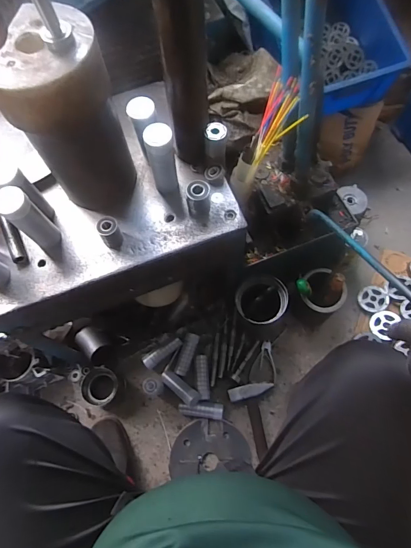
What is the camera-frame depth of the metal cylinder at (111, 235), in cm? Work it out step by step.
Edge pixels: (103, 216), (118, 250)
Actual size across the line of sight: about 6.0 cm
Size in pixels = sqrt((118 - 103)^2 + (250 - 216)^2) = 37 px
Focal length: about 360 px
Depth = focal length * actual size / size in pixels = 360 * 6.0 / 37 = 58.4 cm
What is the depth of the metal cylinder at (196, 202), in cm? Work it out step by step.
Edge pixels: (199, 180), (198, 220)
Actual size across the line of sight: about 6.7 cm
Size in pixels = sqrt((199 - 198)^2 + (220 - 180)^2) = 40 px
Depth = focal length * actual size / size in pixels = 360 * 6.7 / 40 = 60.3 cm
